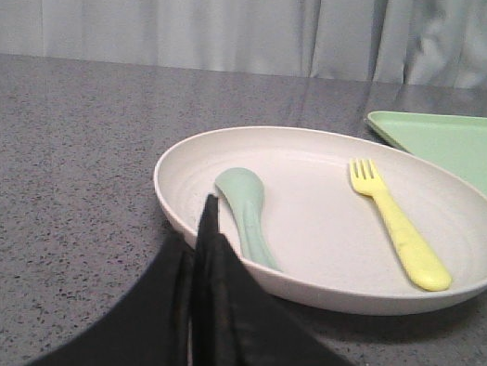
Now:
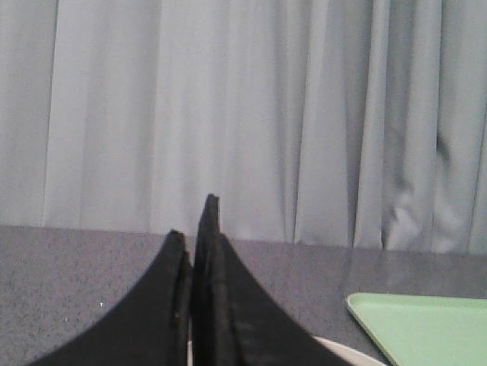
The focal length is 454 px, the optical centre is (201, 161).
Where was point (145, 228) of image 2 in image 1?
[152, 59]
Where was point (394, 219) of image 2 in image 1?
[420, 51]
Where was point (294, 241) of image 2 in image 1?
[311, 75]
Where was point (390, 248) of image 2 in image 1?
[411, 82]
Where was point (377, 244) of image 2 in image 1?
[398, 78]
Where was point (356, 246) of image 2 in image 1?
[376, 80]
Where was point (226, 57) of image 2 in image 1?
out of view
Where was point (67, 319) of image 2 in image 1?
[76, 124]
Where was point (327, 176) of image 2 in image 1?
[353, 0]
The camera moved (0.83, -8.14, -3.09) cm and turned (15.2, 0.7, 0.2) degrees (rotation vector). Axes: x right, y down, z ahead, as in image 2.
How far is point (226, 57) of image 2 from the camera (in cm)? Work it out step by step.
Match in image 1: out of view, so can't triangulate
Estimated depth ≈ 77.7 cm
